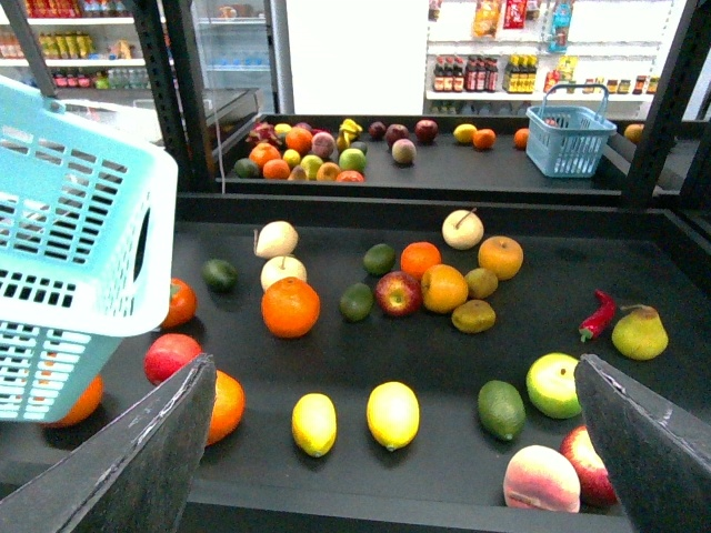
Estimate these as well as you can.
The real-world width of the lime @ column 356, row 301 is close to fifty-seven millimetres.
The lemon @ column 313, row 423 is approximately fifty-eight millimetres in width.
In this photo, of the lime @ column 356, row 301 and the lemon @ column 313, row 423, the more distant one is the lime.
The chilli @ column 598, row 313 lies at roughly seven hundred sixty-four millimetres from the camera.
Taking depth into account, the lime @ column 356, row 301 and the shelf @ column 444, row 489 are three hundred forty-two millimetres apart.
